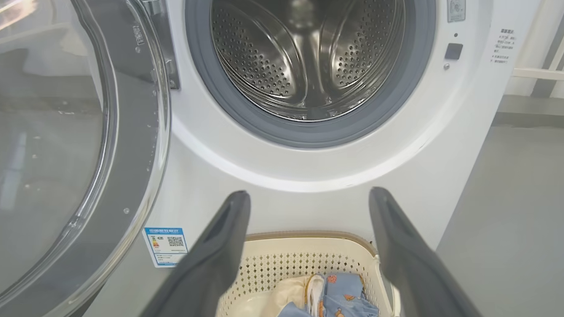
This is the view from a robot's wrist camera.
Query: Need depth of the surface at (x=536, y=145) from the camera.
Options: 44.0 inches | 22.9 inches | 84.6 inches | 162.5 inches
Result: 44.0 inches
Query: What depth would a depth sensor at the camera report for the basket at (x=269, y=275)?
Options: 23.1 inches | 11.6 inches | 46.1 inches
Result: 23.1 inches
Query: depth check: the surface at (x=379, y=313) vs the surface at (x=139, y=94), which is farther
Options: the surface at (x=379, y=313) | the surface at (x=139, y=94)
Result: the surface at (x=379, y=313)
